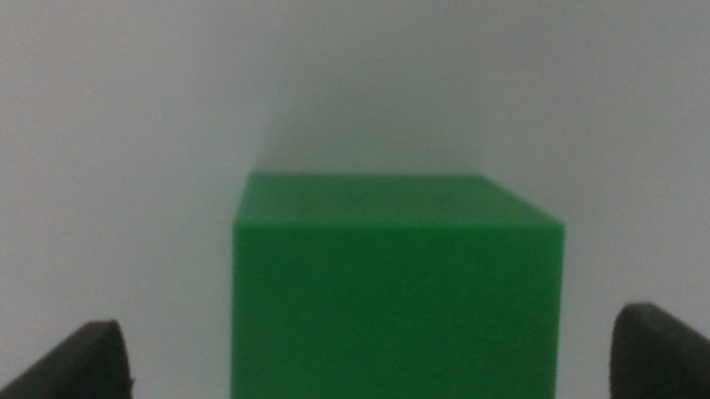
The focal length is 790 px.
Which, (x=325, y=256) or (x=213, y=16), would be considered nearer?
(x=325, y=256)

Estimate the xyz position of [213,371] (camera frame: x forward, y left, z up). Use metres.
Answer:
(0.184, 0.033, -0.040)

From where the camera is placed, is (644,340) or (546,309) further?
(546,309)

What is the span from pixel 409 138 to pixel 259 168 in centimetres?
3.3

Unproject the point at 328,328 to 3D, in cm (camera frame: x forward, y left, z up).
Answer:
(13.6, 0.4, -2.2)

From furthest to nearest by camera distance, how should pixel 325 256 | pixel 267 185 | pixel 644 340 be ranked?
pixel 267 185 → pixel 325 256 → pixel 644 340

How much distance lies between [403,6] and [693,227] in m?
0.082

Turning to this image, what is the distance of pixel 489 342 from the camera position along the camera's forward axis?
0.140m

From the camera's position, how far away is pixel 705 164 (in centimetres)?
17.6

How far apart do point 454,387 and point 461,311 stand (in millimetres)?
13

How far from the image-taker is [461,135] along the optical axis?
0.170 metres

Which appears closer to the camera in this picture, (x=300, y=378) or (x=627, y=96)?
(x=300, y=378)

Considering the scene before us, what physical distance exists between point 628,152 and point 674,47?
0.024m

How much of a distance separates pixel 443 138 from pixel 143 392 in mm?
90

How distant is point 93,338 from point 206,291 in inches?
2.65

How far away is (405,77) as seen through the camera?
0.547 ft

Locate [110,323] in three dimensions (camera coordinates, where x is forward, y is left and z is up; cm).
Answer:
(12.3, 3.8, -1.9)

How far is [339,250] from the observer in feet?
0.442

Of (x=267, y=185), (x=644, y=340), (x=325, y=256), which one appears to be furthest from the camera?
(x=267, y=185)

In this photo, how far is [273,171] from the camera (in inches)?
6.72

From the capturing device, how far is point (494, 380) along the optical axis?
0.460ft

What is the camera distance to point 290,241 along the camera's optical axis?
134 mm

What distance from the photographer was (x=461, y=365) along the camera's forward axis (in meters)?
0.139
